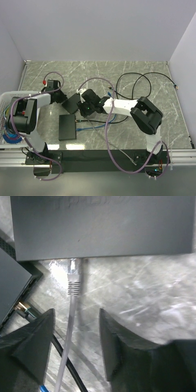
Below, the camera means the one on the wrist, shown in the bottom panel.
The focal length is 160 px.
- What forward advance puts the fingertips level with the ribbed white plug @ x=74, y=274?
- The ribbed white plug @ x=74, y=274: 1.5 in.
